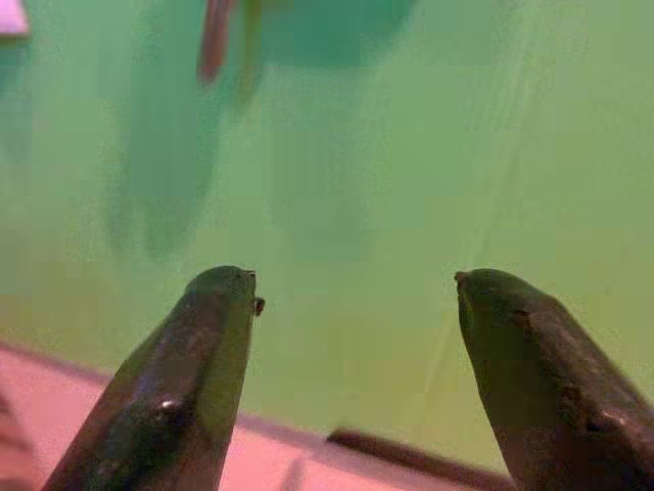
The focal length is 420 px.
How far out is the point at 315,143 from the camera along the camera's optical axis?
146 millimetres

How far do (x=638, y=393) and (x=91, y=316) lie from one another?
24.0 centimetres

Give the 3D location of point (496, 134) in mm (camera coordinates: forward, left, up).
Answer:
(131, -54, 34)

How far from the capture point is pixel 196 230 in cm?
17.7

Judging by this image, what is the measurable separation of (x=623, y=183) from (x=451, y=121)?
57 mm

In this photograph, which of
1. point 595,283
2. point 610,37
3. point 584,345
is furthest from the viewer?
point 595,283

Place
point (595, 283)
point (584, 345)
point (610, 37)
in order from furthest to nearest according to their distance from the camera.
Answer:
point (595, 283) > point (610, 37) > point (584, 345)

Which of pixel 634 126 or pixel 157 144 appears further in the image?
pixel 157 144

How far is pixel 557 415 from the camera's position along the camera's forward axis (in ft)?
0.198

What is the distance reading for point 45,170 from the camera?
18.1 cm

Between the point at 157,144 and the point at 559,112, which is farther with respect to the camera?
the point at 157,144

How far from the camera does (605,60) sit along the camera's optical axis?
115 mm

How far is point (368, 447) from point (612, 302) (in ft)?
0.455

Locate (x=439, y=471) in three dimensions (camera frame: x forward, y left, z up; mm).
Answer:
(213, -58, -119)

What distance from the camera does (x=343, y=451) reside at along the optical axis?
0.748ft

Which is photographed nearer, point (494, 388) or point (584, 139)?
point (494, 388)

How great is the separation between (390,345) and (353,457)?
92mm

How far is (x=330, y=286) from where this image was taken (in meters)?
0.173

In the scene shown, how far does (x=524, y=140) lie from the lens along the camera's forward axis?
13.0 cm

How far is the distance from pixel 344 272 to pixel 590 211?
0.290 ft

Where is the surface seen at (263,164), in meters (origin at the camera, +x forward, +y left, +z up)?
(0.154, 0.024, 0.029)

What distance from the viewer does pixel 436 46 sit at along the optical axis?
0.406 feet
